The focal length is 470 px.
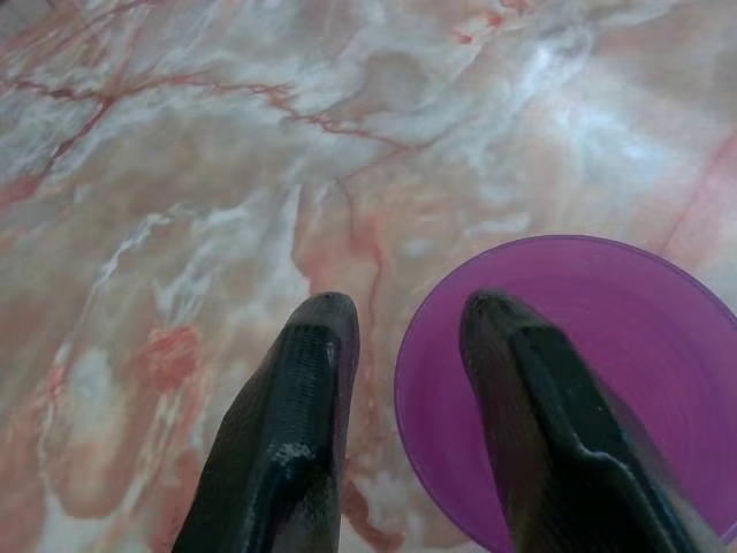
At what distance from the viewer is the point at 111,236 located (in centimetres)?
32.2

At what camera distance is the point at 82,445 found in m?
0.243

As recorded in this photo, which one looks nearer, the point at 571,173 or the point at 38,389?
the point at 571,173

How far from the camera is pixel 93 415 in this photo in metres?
0.250

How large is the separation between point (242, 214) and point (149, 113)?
178mm

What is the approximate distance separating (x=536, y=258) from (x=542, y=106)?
16.1 centimetres

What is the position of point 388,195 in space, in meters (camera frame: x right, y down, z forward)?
(0.009, -0.043, 0.253)

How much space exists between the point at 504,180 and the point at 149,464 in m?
0.222

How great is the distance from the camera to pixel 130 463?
22.7 cm

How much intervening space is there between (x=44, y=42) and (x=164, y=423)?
22.48 inches

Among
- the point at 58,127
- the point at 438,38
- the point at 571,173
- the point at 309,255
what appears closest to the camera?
the point at 571,173

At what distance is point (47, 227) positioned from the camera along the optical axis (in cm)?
35.8

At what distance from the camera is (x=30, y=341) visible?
0.298 meters

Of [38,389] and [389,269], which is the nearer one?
[389,269]

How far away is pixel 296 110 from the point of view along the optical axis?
0.319m

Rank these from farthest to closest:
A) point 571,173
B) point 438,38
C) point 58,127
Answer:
1. point 58,127
2. point 438,38
3. point 571,173

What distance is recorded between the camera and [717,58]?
22.6 cm

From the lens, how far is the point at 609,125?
22.8 centimetres

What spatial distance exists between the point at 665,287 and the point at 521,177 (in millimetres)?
130

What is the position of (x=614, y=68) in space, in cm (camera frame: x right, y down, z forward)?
(12.8, -10.9, 24.4)

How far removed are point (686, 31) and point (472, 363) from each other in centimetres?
24.9

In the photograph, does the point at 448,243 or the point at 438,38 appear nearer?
the point at 448,243

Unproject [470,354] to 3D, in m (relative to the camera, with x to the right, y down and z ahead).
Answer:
(0.020, 0.016, 0.096)
